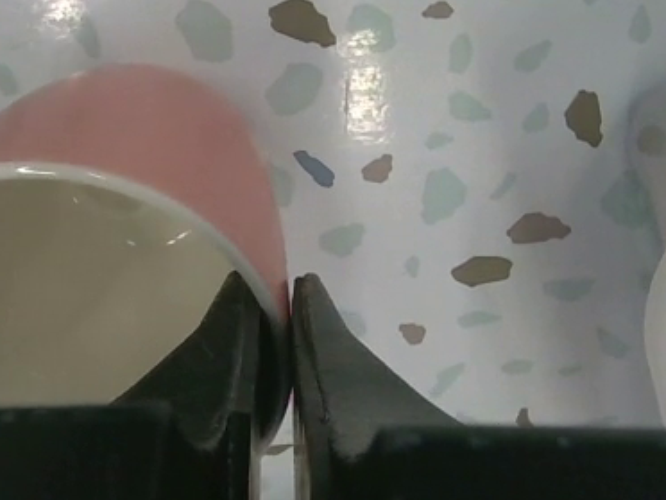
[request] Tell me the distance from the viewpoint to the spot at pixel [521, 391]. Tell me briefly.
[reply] Around 0.279 m.
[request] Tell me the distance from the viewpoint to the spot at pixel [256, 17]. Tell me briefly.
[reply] Around 0.196 m.
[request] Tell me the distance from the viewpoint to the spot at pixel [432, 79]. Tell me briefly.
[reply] Around 0.210 m.
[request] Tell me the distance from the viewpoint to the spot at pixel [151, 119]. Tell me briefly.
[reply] Around 0.132 m.
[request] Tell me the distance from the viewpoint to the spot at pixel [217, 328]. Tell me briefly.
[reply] Around 0.108 m.
